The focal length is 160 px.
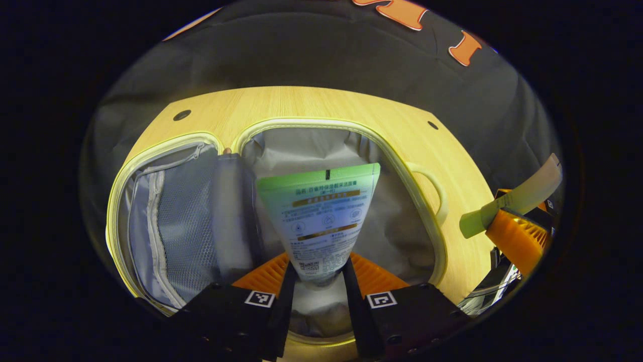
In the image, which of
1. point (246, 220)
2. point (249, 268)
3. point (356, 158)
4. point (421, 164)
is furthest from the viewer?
point (421, 164)

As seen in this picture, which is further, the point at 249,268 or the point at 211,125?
the point at 211,125

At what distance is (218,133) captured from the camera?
0.279m

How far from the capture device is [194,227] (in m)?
0.136

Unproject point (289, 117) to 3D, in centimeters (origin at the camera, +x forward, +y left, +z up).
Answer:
(22.3, 4.9, 11.6)

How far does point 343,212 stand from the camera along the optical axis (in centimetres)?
7.5

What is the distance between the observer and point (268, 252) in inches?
6.52

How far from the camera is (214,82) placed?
1.061 feet

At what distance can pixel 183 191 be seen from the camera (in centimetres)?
15.6

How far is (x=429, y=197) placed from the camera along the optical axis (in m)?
0.290

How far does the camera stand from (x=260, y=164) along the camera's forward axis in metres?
0.242

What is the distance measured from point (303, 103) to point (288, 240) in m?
0.430

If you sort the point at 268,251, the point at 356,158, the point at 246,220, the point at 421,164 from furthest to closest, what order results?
the point at 421,164
the point at 356,158
the point at 268,251
the point at 246,220

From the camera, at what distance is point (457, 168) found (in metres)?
0.395

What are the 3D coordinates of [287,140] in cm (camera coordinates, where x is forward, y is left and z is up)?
(24.2, 5.4, 8.0)

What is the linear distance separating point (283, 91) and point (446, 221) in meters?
0.598

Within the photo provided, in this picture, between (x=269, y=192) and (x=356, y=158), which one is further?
(x=356, y=158)

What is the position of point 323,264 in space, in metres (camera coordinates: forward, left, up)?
(0.096, -0.001, -0.061)

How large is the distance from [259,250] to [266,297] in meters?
0.090

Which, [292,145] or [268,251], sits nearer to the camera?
[268,251]

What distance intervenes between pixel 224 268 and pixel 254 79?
1.776 feet

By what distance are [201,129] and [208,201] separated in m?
0.256

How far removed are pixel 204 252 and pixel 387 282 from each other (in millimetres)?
175
